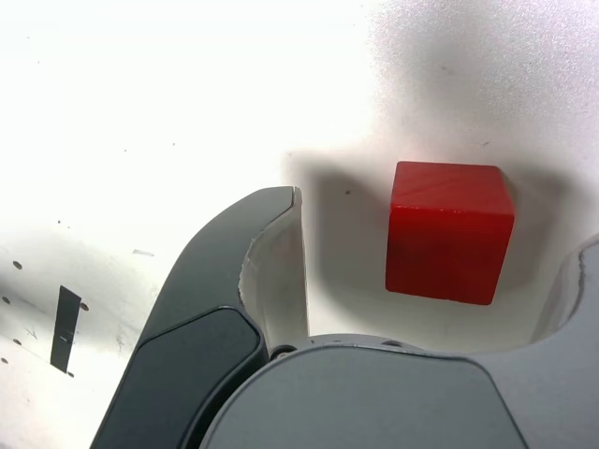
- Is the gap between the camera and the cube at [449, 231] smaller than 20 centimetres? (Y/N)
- Y.
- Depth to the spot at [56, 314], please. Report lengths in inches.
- 12.8 inches, roughly.
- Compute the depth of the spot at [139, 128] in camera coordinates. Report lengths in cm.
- 19.2 centimetres.
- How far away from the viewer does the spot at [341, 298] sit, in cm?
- 21.2 centimetres, roughly.
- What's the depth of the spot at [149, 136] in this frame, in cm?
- That's 19.3 centimetres.
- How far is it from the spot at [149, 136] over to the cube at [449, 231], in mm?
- My estimate is 155 millimetres.
